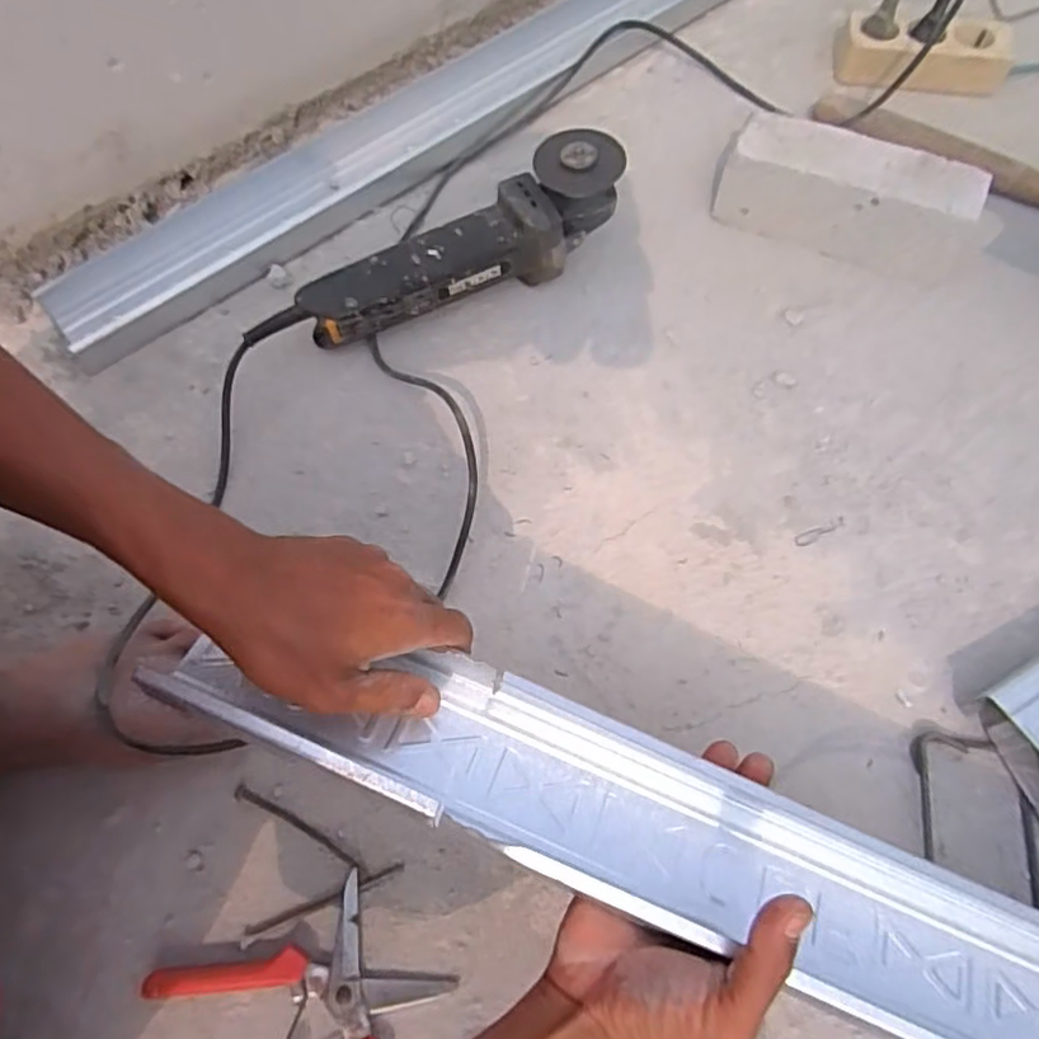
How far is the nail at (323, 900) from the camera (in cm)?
42.6
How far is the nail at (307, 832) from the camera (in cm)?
44.4
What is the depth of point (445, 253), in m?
0.540
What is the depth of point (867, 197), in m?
0.574
